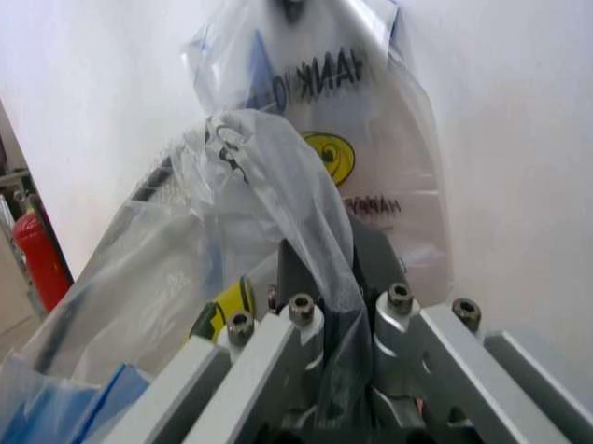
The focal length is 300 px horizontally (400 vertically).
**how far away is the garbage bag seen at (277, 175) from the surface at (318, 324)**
4.8 centimetres

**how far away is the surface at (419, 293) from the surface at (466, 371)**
36.0 centimetres

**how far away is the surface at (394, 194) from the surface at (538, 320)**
21.0 centimetres

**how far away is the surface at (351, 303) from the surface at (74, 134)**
75.6 centimetres

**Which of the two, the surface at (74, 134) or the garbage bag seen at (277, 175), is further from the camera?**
the surface at (74, 134)

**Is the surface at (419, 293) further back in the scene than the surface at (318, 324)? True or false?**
true

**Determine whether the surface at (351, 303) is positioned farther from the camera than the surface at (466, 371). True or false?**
true

